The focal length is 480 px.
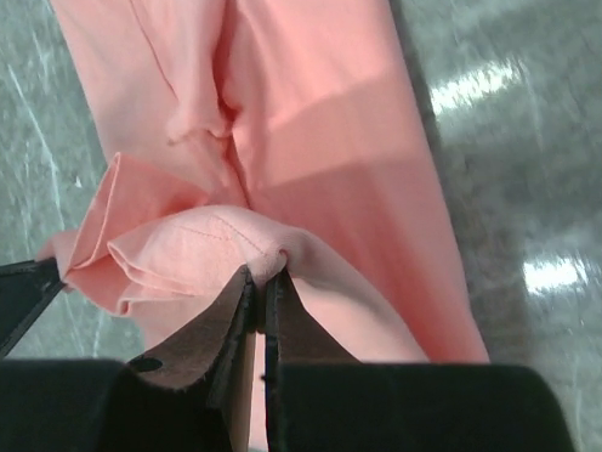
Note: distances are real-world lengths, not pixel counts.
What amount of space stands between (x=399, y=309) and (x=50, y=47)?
1.032 feet

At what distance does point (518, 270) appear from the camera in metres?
0.178

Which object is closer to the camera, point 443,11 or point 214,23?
point 443,11

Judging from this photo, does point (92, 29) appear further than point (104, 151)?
No

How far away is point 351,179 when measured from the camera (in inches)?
7.95

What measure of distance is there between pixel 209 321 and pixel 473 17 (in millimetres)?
135

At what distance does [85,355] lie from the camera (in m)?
0.473

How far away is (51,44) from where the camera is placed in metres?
0.339

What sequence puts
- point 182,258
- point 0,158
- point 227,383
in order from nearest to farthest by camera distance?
point 227,383, point 182,258, point 0,158

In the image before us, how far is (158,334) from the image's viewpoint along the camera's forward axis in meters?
0.237

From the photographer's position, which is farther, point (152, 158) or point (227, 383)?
point (152, 158)

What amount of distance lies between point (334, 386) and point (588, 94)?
0.502 feet

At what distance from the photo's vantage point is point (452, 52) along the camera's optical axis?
6.68 inches

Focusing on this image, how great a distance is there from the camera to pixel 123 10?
0.850 feet

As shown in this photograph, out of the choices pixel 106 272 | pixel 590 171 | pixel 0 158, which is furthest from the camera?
pixel 0 158

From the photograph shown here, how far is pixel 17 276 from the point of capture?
250 mm

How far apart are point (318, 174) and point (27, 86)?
0.305 m

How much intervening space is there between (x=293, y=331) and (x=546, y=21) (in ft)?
0.420

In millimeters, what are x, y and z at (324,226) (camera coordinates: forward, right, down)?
(216, 10, 0)

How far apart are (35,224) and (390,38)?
0.411 metres

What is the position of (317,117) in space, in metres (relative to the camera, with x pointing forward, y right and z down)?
(0.205, 0.007, -0.047)

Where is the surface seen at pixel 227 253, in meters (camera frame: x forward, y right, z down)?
(0.160, -0.025, 0.009)

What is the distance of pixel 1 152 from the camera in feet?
1.505
